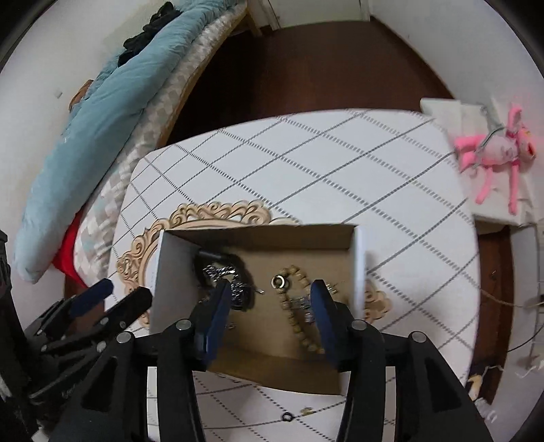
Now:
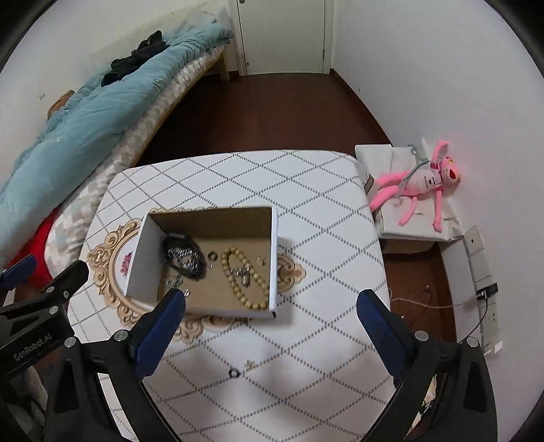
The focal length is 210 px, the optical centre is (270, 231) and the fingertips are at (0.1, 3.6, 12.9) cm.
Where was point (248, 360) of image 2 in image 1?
[305, 406]
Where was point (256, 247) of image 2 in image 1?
[326, 266]
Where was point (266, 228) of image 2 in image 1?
[341, 241]
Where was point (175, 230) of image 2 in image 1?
[210, 243]
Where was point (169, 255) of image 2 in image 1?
[204, 274]
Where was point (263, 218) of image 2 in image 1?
[339, 231]
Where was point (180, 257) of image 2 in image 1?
[218, 279]
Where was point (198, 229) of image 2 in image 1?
[244, 240]
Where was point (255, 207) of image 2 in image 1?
[331, 224]
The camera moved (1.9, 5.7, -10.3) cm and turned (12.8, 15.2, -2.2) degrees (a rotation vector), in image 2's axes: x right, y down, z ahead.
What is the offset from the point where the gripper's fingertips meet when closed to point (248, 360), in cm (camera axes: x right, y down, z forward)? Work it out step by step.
Same point in image 1: (305, 406)
Lens distortion: too large to triangulate
Estimated depth ≈ 22.3 cm
Right of the camera ≈ -2.7 cm
Down from the camera ≈ 16.0 cm
From the fingertips = (right, down, depth) − fingertips = (-2.7, 16.0, 22.3) − (0.1, 3.6, 12.9) = (-2.8, 12.4, 9.4) cm
Would closing now pinch that exact spot? no
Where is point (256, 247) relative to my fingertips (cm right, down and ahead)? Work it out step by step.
Same point in image 1: (326, 266)
Lens distortion: small
Without the rotation = (326, 266) rotated by (-12.8, -15.2, 2.2) degrees = (268, 316)
Parallax in y = 316 − 247 = 69 px
Pixels from centre = 316 − 231 = 85 px
Depth = (focal length × move down − pixels from centre × move ahead) ÷ parallax = (210 × 5.7 − 85 × (-10.3)) ÷ 69 = (1197 − (-875.5)) ÷ 69 = 2072.5 ÷ 69 = 30.0 cm
Right of the camera = (x − centre x) × depth ÷ focal length = (256 − 270) × 30.0 ÷ 210 = -2.0 cm
Down from the camera = (y − centre y) × depth ÷ focal length = (247 − 231) × 30.0 ÷ 210 = 2.3 cm
From the fingertips = (right, down, depth) − fingertips = (-2.0, 2.3, 30.0) − (0.1, 3.6, 12.9) = (-2.1, -1.3, 17.1) cm
Would closing now pinch that exact spot? no
